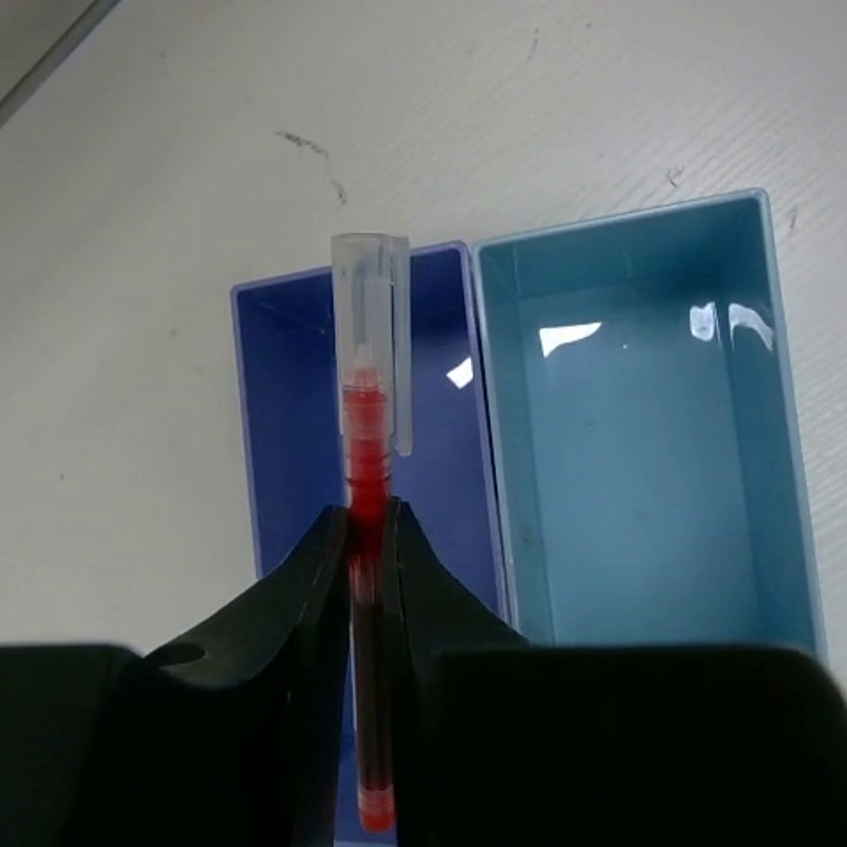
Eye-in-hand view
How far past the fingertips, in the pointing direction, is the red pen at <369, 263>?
34 millimetres
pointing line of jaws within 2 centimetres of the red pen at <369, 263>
No
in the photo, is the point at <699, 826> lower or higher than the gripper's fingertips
Lower
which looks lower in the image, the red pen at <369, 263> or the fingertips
The fingertips
